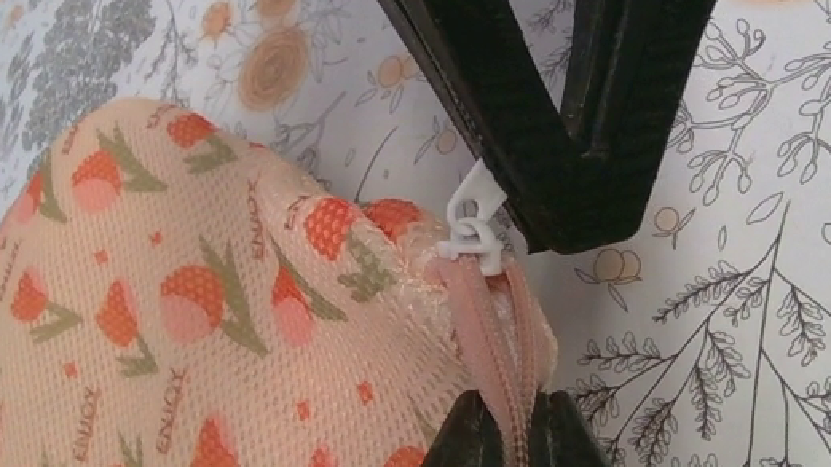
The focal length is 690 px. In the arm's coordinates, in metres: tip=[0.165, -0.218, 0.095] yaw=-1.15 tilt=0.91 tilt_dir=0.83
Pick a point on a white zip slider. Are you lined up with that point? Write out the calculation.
White zip slider: pixel (472, 239)
Where the gripper would land if lowered straight down: (686, 439)
Error right in the picture ≈ -0.007 m
Error up in the picture ≈ 0.028 m
Picture right, in the arm's axes = (cos(yaw), sin(yaw)) = (cos(-1.15), sin(-1.15)) = (0.408, -0.913)
Picture up, in the arm's axes = (-sin(yaw), cos(yaw)) = (0.913, 0.408)
Move = error right × picture right + error up × picture up = -0.007 × (0.408, -0.913) + 0.028 × (0.913, 0.408) = (0.023, 0.018) m
Goal = tip + move = (0.165, -0.218) + (0.023, 0.018) = (0.188, -0.200) m
Distance to move = √(0.023² + 0.018²) = 0.029 m
Lined up (within 0.02 m)? 0.029 ≥ 0.02, so no
